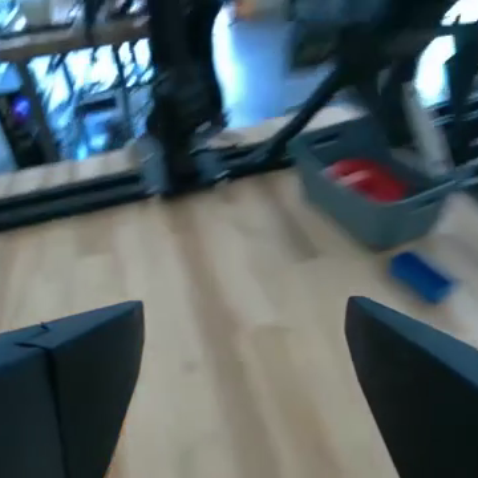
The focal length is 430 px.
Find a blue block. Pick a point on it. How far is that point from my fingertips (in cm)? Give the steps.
Where the fingertips would meet: at (244, 318), depth ≈ 11.0 cm
Blue block: at (429, 283), depth ≈ 46.3 cm
Ahead = object depth − fingertip depth = 46.3 − 11.0 = 35.3 cm
Right of the fingertips ≈ 23.3 cm
Down from the fingertips ≈ 2.5 cm
Distance = √(ahead² + right² + down²) = √(35.3² + 23.3² + 2.5²) = 42.4 cm
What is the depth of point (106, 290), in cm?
52.9
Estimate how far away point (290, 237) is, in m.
0.567
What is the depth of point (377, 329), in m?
0.089
